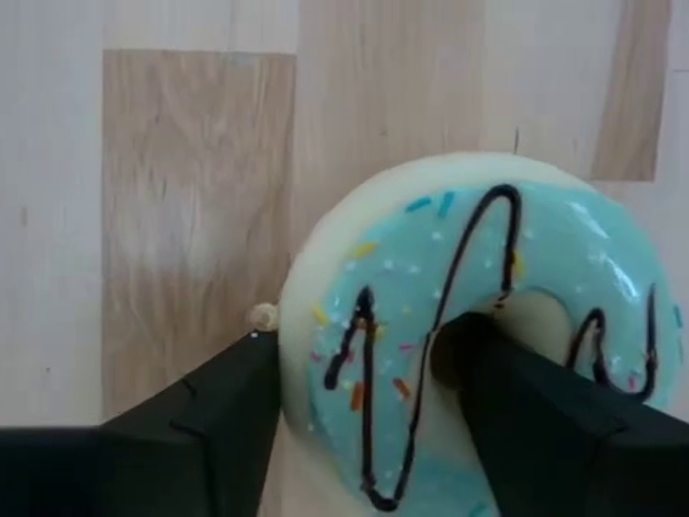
The z-distance from the camera to the spot at 592,68 is 10.5 cm.
The spot at 505,483 appears at a camera distance of 8.3 cm.
The scene depth at the spot at 177,293 is 10.8 cm.
The range from the camera to the spot at 132,39 is 10.2 cm.
Seen from the camera, the spot at 174,187 lies at a depth of 10.6 cm.
From the lens, the spot at 240,45 is about 10.3 cm away.
